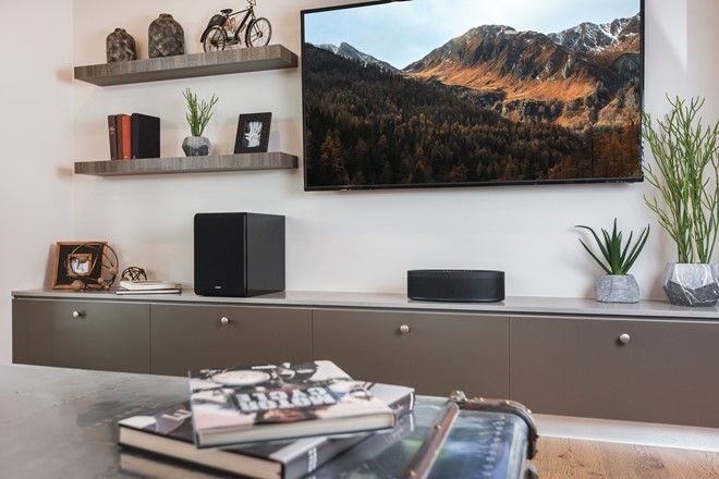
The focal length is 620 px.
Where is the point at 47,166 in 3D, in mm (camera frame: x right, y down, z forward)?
(-1555, -366, 3088)

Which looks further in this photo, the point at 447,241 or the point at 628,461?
the point at 447,241

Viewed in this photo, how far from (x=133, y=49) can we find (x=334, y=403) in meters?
2.82

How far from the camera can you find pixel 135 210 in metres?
3.11

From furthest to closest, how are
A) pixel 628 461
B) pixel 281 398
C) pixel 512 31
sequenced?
pixel 512 31, pixel 628 461, pixel 281 398

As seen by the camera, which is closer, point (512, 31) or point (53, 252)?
point (512, 31)

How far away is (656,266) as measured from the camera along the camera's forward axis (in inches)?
95.2

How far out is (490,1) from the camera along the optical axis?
2.53 metres

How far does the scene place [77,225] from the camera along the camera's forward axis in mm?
3232

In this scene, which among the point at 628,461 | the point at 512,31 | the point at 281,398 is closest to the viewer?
the point at 281,398

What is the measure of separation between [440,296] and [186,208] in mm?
1390

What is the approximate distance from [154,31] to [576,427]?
2.53 m

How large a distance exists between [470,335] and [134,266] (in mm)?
1769

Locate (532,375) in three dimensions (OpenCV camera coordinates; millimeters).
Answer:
(609, 478, 2186)

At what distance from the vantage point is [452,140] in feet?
8.41

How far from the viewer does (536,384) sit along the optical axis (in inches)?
86.0

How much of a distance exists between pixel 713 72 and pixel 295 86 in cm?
171

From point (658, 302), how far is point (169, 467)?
6.98 feet

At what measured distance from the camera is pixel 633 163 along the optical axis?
2.34 m

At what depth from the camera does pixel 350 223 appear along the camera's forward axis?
2.78 metres

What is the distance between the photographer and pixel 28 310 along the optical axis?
9.30ft

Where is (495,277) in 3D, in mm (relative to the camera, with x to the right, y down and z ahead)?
(505, 140, 2307)

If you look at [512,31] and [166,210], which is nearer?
[512,31]
